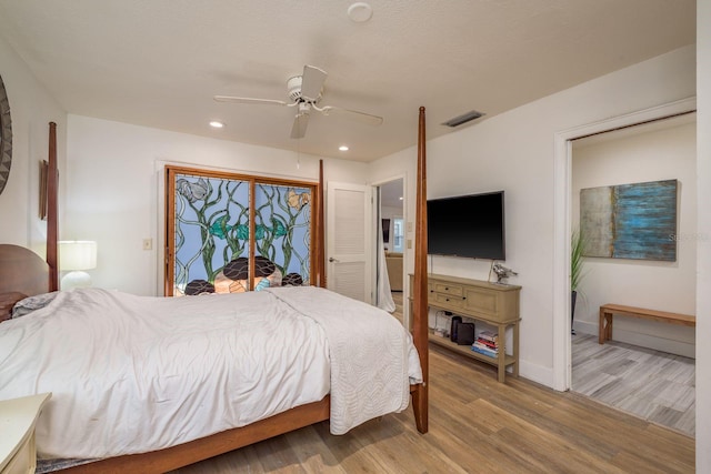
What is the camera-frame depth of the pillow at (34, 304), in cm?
170.8
